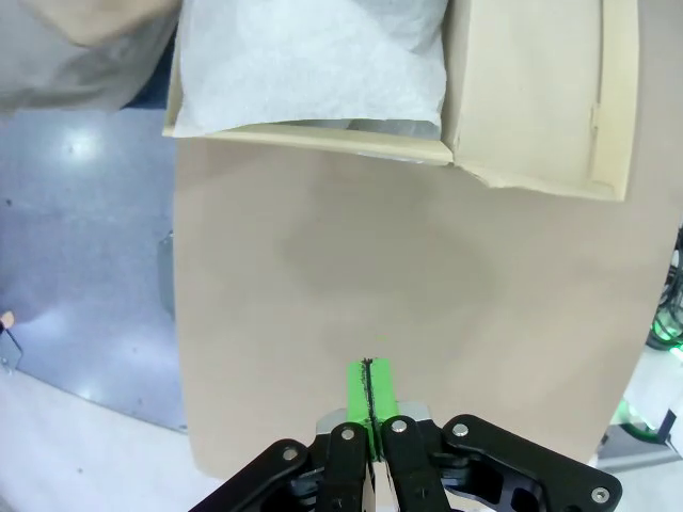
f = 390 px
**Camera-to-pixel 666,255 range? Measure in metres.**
The distance from the camera to pixel 666,255 is 0.364 metres.

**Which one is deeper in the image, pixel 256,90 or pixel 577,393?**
Of pixel 577,393 and pixel 256,90, the one farther from the camera is pixel 577,393.

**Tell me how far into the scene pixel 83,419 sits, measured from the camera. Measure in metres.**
Pixel 83,419 sits 1.722 metres from the camera.

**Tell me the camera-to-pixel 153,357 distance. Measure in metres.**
In this image, the depth of pixel 153,357 is roughly 1.544 metres.

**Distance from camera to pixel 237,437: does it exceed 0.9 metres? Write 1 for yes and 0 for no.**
0

